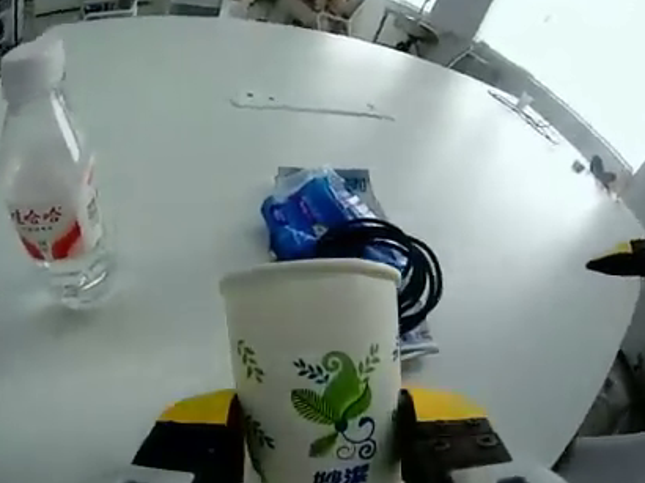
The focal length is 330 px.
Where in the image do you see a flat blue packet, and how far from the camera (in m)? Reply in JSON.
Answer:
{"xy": [316, 211], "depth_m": 0.289}

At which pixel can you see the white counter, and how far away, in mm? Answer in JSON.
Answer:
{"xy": [187, 203], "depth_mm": 289}

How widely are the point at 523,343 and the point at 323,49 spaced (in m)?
0.824

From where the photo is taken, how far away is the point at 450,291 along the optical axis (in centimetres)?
32.2

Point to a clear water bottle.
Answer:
[49, 180]

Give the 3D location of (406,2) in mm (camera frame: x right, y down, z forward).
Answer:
(918, -2625, 2856)

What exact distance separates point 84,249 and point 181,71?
44.5 cm

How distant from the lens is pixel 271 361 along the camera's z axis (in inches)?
3.38

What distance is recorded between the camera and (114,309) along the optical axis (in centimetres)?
20.1

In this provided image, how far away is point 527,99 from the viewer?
1.424 metres

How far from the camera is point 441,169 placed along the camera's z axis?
0.501 meters

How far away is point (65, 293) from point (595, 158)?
6.288 ft

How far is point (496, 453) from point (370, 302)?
5.6 cm

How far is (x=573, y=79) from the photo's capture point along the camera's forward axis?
1713 mm

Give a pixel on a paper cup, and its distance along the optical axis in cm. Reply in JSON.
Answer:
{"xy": [316, 384], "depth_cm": 8.2}

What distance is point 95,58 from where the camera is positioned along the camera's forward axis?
1.438ft

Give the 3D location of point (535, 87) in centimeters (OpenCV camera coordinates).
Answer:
(163.6, -119.4, 195.9)

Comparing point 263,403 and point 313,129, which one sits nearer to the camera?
point 263,403

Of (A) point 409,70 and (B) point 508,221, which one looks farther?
(A) point 409,70

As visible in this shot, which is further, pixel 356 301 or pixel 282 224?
pixel 282 224

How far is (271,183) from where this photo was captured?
345mm

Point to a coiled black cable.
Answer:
(395, 258)
